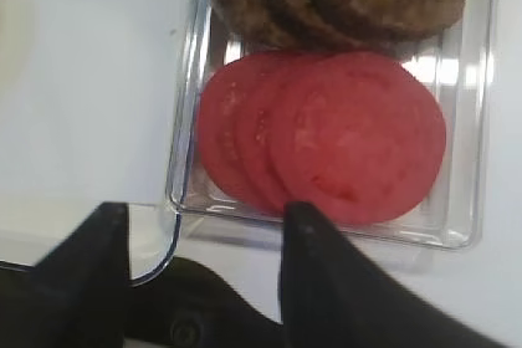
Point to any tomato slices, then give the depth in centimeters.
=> (322, 136), 28.0 cm
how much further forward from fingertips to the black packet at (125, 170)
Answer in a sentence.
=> There isn't a black packet in this view.
